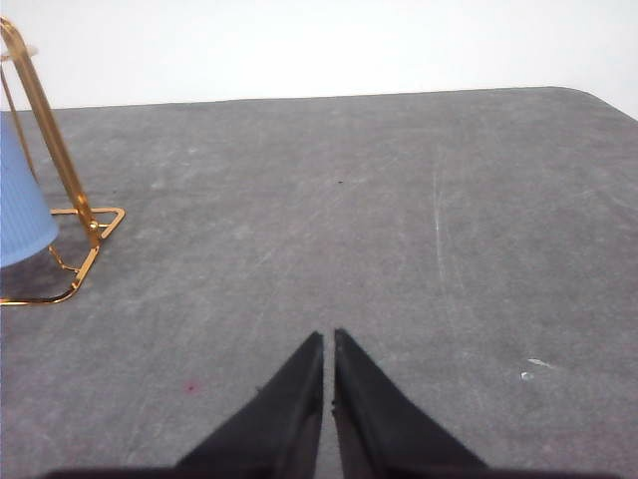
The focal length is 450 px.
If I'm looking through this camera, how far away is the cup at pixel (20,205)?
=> 29 centimeters
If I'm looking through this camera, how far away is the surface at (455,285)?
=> 31 centimeters
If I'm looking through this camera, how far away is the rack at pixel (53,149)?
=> 32 centimeters
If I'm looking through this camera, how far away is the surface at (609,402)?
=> 23 centimeters
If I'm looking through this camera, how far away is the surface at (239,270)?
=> 34 centimeters
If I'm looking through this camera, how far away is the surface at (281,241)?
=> 37 centimeters
